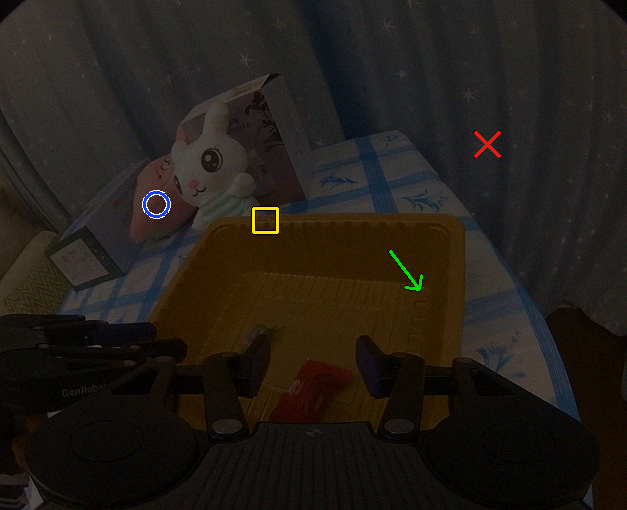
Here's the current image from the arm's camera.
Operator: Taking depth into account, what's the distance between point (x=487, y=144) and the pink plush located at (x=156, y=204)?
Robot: around 0.63 metres
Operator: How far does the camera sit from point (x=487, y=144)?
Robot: around 0.47 metres
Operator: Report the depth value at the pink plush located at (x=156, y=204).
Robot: around 0.43 metres
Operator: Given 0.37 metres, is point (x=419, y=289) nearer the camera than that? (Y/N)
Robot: Y
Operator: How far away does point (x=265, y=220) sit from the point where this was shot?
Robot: around 0.30 metres
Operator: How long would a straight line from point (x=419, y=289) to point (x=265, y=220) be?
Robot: around 0.17 metres
